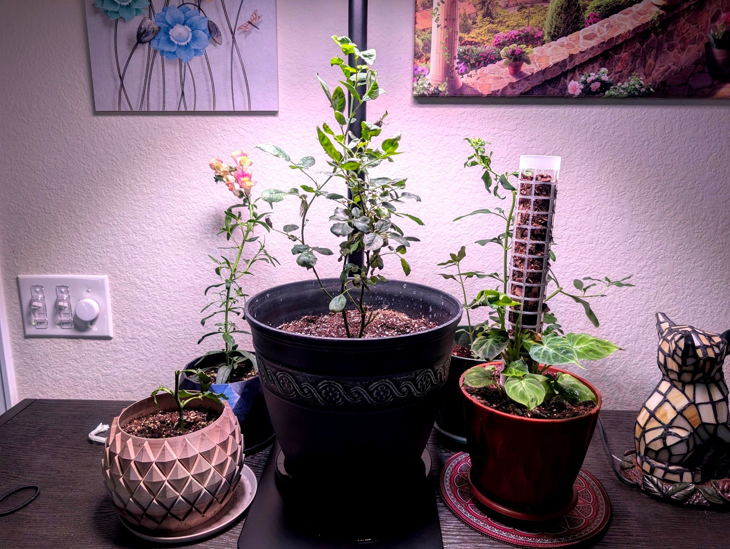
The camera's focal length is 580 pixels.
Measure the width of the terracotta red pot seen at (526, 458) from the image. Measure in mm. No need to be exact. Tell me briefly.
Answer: 200 millimetres wide.
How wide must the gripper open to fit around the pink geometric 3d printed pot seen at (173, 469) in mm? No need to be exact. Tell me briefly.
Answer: Close to 175 millimetres.
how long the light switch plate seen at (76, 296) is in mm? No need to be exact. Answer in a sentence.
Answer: I make the light switch plate seen at (76, 296) about 171 millimetres.
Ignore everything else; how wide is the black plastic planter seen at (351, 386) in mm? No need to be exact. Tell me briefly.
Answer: Somewhere near 285 millimetres.
